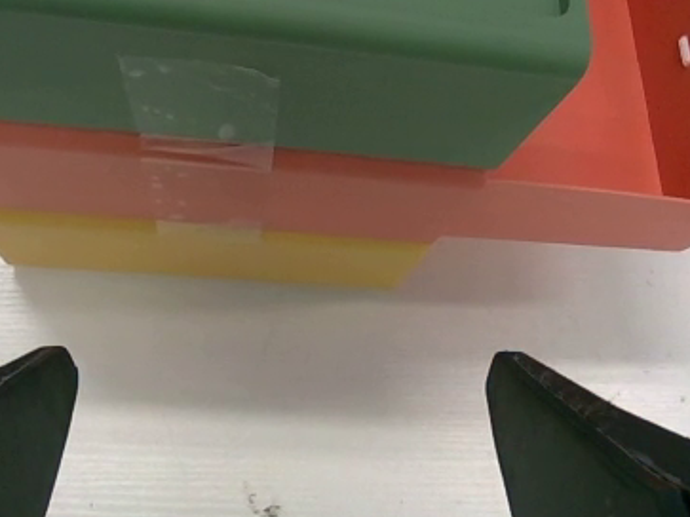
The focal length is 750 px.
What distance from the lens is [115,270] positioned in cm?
35.5

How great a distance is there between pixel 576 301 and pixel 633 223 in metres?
0.105

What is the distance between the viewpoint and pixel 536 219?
30.0 cm

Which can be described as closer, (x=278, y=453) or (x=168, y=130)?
(x=168, y=130)

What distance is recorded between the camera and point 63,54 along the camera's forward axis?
0.628ft

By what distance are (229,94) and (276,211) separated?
8.1 centimetres

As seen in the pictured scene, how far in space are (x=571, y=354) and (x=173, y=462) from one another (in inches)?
8.44

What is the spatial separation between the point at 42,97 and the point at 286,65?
0.073m

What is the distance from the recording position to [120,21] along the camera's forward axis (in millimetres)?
180

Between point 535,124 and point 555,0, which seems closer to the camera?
point 555,0

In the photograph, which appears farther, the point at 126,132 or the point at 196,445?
the point at 196,445

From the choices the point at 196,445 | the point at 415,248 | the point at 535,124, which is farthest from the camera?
the point at 196,445

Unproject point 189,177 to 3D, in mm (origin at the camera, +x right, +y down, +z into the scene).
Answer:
(-55, -28, 258)

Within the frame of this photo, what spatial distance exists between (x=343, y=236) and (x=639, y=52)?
0.208 meters

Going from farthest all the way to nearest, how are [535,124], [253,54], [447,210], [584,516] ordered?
[447,210] → [535,124] → [253,54] → [584,516]

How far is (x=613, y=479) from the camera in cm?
9.3

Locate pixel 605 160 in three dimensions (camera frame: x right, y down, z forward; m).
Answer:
(0.128, -0.048, 0.374)

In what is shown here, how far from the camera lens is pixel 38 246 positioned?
0.321 m

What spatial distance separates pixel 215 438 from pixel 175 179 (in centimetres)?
14.8

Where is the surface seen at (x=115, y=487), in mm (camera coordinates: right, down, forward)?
(-107, 106, 336)

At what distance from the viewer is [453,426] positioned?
37.7 centimetres

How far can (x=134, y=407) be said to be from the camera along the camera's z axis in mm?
350

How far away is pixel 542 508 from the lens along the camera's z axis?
0.391 ft
